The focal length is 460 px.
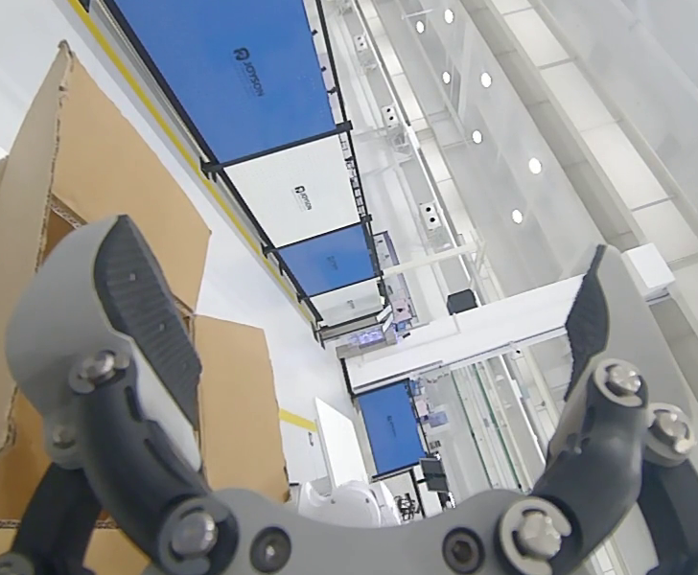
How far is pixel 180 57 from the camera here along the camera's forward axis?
2.462m

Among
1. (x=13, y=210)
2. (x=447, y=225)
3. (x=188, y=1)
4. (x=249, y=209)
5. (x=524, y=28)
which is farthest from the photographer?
(x=447, y=225)

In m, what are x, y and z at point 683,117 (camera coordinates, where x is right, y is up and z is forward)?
(3.202, 1.610, 4.020)

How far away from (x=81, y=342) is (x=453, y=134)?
7289 millimetres

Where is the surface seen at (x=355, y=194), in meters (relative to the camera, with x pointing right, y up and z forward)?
(0.059, 0.801, 3.858)

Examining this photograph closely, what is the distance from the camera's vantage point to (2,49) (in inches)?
57.18

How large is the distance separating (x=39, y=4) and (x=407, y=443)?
226.64 inches

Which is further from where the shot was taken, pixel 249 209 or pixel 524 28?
pixel 524 28

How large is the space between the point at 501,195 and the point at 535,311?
6.250 feet

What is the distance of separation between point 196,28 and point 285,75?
59.5 centimetres

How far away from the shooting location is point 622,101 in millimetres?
4648

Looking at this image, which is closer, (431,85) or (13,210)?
(13,210)

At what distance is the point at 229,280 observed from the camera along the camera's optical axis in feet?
10.780

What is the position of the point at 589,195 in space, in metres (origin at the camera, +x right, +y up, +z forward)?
(2.825, 1.078, 5.168)

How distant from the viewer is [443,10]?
6.455 meters

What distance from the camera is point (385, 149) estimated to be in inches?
255.10

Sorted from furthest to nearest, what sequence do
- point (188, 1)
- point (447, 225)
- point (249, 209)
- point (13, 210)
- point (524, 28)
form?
point (447, 225)
point (524, 28)
point (249, 209)
point (188, 1)
point (13, 210)

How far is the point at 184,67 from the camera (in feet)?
8.296

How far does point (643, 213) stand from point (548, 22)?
8.598 feet

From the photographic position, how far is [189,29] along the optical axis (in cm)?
233.6

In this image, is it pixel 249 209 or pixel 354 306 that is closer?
pixel 249 209

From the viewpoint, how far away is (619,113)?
4.739 metres

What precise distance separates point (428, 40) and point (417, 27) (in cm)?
28.4
